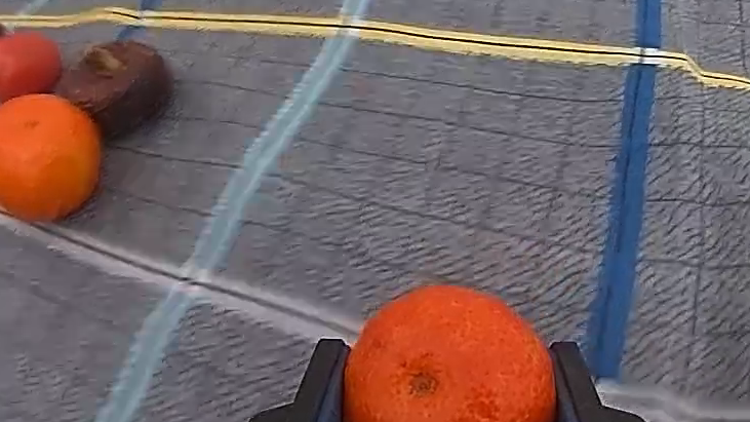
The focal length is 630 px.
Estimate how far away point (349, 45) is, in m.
0.216
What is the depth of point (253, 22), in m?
0.235
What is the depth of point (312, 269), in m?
0.156
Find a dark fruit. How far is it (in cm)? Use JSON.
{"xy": [119, 83], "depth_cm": 18.6}
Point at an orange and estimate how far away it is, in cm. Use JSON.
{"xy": [449, 384], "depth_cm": 9.9}
